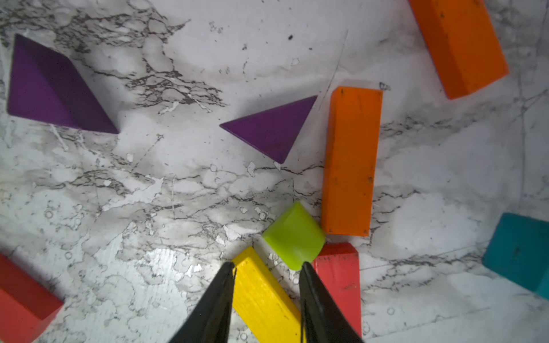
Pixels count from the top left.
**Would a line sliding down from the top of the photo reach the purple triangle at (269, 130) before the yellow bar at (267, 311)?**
yes

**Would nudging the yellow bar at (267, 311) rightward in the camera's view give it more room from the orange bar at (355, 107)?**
no

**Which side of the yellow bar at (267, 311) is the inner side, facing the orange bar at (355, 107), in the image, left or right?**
right

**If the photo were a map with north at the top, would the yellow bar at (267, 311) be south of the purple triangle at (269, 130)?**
yes

